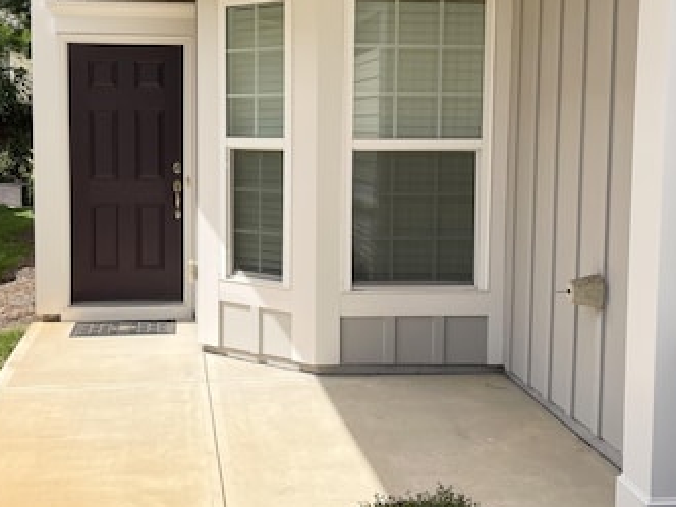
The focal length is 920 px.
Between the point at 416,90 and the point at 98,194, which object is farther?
the point at 98,194

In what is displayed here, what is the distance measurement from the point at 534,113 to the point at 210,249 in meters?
2.04

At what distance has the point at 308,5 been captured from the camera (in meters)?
4.92

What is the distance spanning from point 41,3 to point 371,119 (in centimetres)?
271

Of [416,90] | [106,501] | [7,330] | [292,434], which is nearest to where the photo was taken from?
[106,501]

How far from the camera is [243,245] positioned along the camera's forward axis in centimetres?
548

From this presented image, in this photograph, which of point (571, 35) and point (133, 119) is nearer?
point (571, 35)

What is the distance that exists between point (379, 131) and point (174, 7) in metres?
2.08

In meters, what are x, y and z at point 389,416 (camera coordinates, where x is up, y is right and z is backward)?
(-0.79, 0.25, -4.61)

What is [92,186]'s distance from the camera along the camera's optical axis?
6585mm

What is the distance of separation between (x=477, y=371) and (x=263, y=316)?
1.25 m

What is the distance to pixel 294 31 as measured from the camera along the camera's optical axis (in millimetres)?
4990

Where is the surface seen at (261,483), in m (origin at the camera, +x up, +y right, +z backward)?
(-0.93, -0.31, -3.78)

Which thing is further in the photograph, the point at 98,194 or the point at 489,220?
the point at 98,194

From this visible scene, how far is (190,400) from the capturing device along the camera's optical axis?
15.9 ft

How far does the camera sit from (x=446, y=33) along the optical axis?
5105 millimetres

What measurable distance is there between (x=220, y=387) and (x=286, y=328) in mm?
532

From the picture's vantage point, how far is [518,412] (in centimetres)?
472

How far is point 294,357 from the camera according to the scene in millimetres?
5302

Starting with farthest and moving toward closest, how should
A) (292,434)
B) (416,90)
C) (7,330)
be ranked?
(7,330) > (416,90) > (292,434)

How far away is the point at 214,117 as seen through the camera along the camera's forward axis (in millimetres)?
5405

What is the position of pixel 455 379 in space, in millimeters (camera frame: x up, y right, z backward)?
(-696, 640, -5256)

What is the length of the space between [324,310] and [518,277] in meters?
1.06
